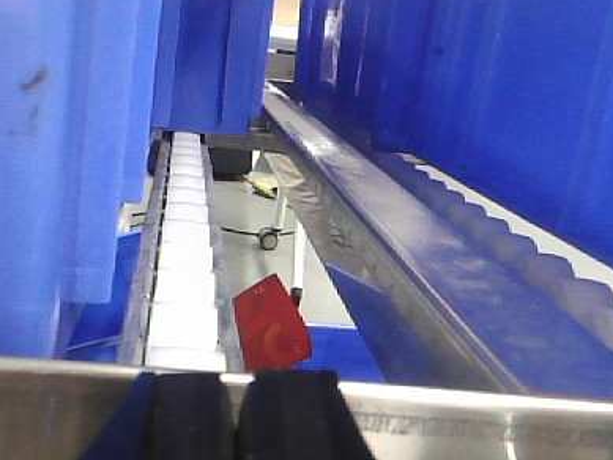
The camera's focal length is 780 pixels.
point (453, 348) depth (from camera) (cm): 26.5
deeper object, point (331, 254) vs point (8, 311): point (331, 254)
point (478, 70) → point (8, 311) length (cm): 40.2
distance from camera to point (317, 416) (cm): 9.7
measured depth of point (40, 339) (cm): 19.9
